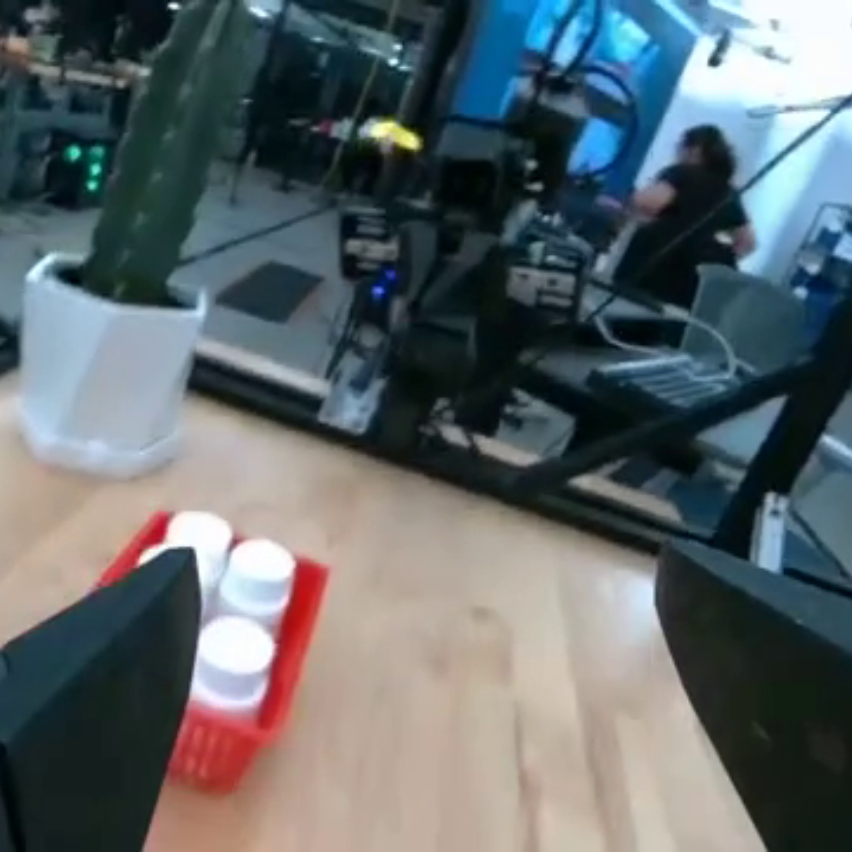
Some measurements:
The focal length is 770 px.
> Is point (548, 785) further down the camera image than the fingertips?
yes
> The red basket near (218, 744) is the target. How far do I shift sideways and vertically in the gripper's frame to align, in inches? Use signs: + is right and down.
[-2.9, 7.9]
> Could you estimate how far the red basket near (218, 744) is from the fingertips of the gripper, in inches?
11.1
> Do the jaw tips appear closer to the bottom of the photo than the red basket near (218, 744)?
no
